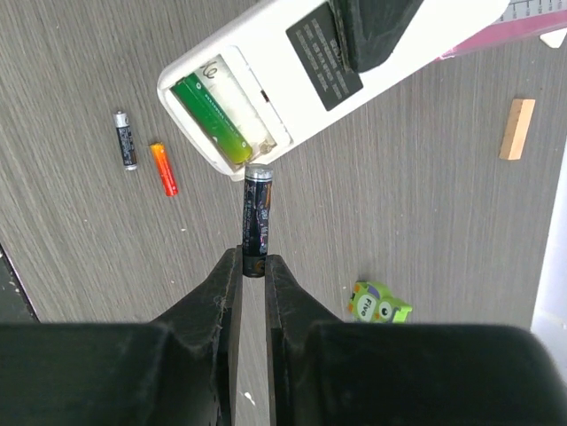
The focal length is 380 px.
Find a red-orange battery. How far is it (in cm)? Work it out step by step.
Pixel: (158, 148)
Edge pixels: (155, 142), (173, 195)
Span in the image = sqrt((173 - 155)^2 + (195 - 142)^2) = 56 px
True span: about 4.4 cm
Depth = focal length * true span / span in the image = 380 * 4.4 / 56 = 29.9 cm
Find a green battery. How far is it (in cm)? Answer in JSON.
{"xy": [194, 97], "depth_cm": 13.9}
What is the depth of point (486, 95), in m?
0.449
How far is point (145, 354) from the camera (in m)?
0.032
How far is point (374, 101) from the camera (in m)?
0.378
